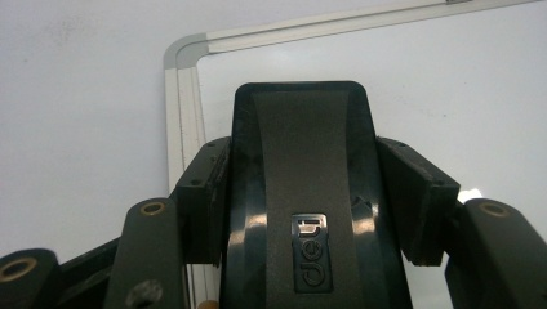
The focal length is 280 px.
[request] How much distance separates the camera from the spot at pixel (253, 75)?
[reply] 15.1 cm
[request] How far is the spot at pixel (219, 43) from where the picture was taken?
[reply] 15.9 cm
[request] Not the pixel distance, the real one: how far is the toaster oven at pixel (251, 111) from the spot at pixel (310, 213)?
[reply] can't see any toaster oven
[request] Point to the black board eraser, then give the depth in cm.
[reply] (303, 129), 9.4 cm
